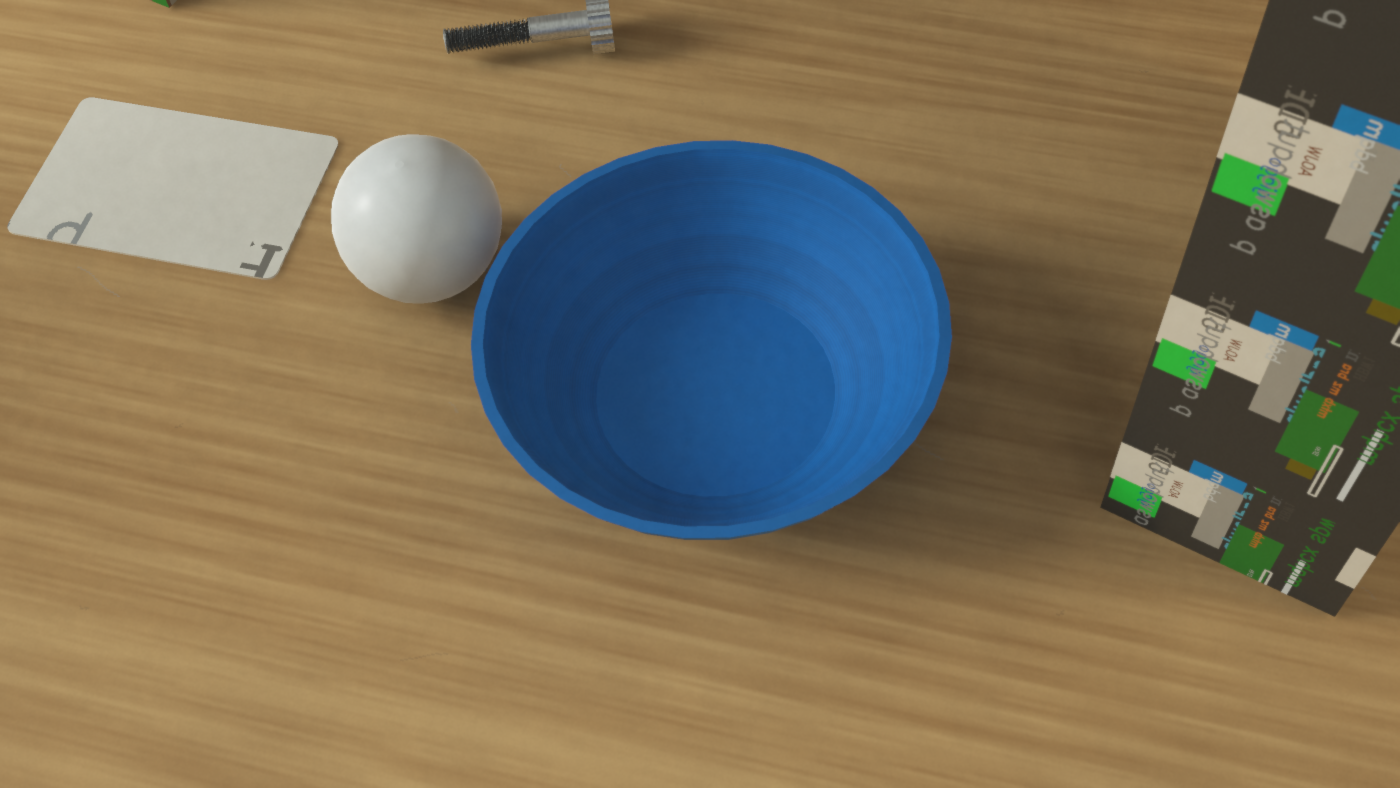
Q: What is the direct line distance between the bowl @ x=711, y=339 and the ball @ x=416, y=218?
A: A string stretched from the bowl @ x=711, y=339 to the ball @ x=416, y=218 would measure 3.3 inches.
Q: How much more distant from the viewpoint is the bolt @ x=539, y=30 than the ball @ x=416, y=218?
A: Compared with the ball @ x=416, y=218, the bolt @ x=539, y=30 is farther from the lens by 2.9 inches.
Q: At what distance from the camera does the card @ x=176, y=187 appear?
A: From the lens, the card @ x=176, y=187 is about 18.8 inches away.
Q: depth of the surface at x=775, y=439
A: Along the camera's viewing axis, the surface at x=775, y=439 is 16.4 inches out.
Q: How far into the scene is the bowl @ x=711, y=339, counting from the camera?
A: The depth at the bowl @ x=711, y=339 is 17.1 inches.
